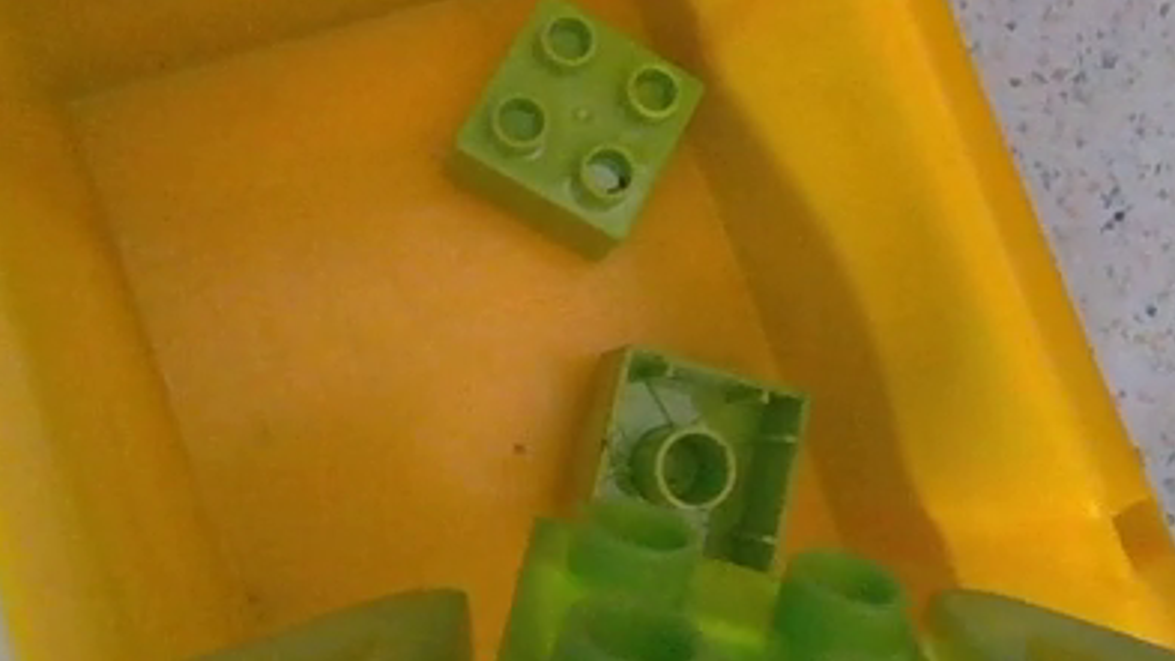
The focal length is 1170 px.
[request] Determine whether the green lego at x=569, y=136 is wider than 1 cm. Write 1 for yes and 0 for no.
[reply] 1
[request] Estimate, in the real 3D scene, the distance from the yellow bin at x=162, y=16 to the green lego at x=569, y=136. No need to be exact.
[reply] About 6 cm
